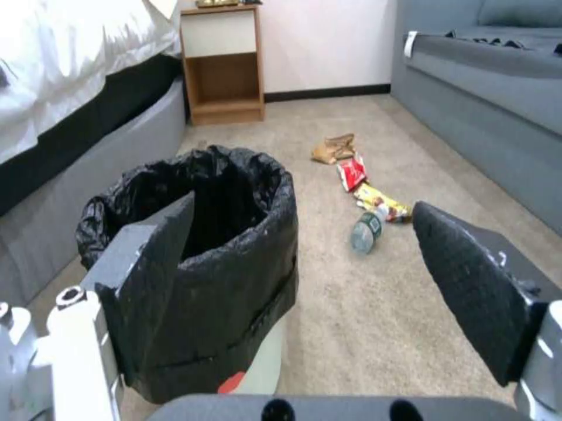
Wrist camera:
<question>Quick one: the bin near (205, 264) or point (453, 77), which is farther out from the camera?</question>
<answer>Point (453, 77)</answer>
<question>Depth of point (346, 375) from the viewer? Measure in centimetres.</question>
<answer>49.2 cm</answer>
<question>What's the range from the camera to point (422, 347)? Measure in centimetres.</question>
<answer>52.1 cm</answer>
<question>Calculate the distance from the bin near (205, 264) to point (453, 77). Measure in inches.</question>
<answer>46.6 in</answer>
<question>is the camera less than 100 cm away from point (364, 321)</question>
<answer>Yes</answer>
